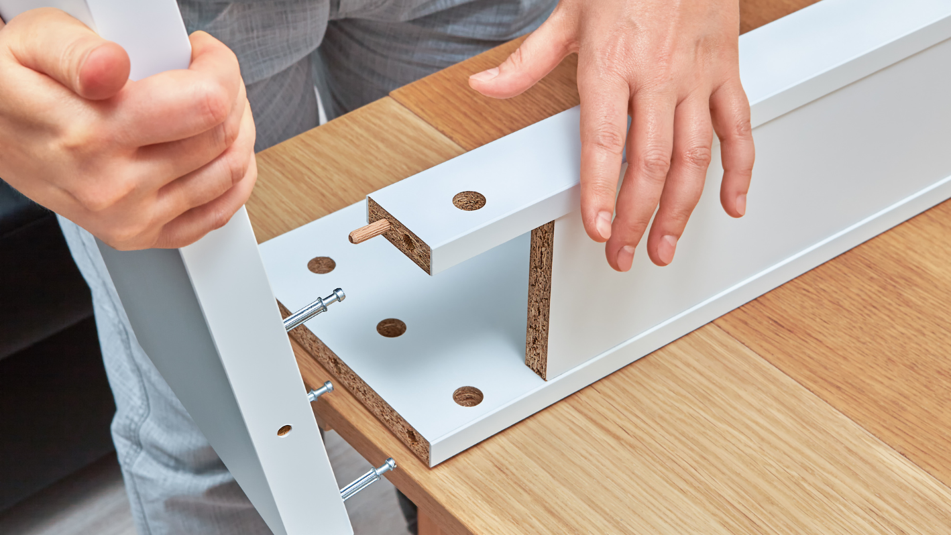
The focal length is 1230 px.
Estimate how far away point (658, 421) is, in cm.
53.4
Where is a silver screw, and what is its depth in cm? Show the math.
Position in the image: (313, 309)
Endpoints: (284, 326), (343, 291)
Apparent size = √((343 - 284)² + (326 - 291)²) = 69 px
Real size ≈ 2.8 cm
Depth = focal length · real size / apparent size = 1230 · 2.8 / 69 = 49.9 cm
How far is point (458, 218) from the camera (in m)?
0.476
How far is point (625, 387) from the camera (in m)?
0.553
